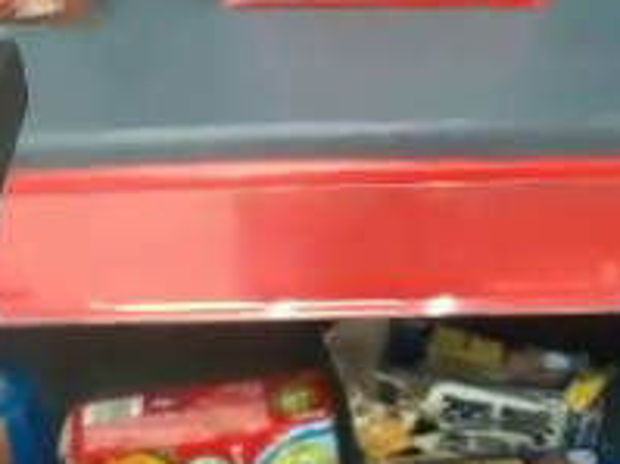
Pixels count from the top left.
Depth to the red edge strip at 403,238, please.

0.268 meters

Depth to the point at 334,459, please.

0.606 meters

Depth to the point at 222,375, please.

0.615 meters

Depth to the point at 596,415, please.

0.523 meters

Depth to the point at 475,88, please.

0.274 meters

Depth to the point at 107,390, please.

0.617 meters

